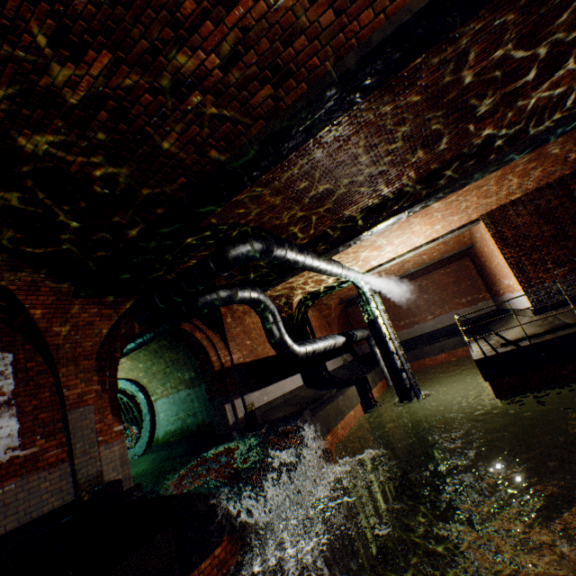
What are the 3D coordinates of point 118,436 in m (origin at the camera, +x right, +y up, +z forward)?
(-3.79, -3.31, 6.43)

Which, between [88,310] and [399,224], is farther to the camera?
[399,224]

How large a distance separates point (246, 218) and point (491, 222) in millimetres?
9598

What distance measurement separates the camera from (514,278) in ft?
33.6

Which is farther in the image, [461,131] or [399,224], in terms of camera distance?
[399,224]

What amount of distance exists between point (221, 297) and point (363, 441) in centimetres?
803

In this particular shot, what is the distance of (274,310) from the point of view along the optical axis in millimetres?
8797

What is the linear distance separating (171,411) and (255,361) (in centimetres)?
393

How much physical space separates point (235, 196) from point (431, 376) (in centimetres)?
1821

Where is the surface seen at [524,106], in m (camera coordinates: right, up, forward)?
(4.51, 3.46, 5.50)

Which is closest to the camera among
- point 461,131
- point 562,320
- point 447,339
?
point 461,131

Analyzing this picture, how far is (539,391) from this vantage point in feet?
25.4

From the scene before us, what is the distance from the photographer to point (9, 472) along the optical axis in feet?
15.9

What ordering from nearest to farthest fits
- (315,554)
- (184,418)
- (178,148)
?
(178,148)
(315,554)
(184,418)

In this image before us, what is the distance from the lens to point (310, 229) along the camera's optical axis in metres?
7.46

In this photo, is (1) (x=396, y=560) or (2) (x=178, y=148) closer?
(2) (x=178, y=148)

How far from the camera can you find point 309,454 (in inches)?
308

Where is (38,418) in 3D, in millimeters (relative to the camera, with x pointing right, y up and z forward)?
(-4705, -2450, 5426)

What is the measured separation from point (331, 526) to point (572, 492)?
6.33 metres

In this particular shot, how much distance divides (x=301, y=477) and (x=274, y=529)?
5.74 ft

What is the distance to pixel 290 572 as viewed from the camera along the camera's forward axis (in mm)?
6090

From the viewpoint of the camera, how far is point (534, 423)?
26.1 ft

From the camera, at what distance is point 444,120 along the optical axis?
5238 millimetres
